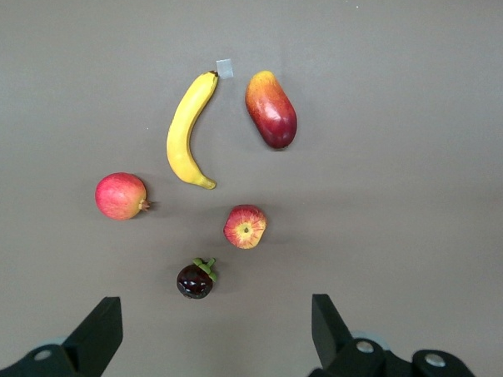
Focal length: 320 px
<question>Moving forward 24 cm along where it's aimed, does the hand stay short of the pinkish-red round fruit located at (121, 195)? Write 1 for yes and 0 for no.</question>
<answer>1</answer>
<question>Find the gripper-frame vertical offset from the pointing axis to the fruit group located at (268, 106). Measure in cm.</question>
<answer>Up: 14.5 cm</answer>
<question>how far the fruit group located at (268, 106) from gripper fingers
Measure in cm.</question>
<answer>About 36.2 cm</answer>
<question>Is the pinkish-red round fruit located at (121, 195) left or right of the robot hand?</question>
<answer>Left</answer>
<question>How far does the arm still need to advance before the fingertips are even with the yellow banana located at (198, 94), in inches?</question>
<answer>About 13.9 in</answer>
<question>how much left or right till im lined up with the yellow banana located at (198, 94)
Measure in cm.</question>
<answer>Left: 5.3 cm</answer>
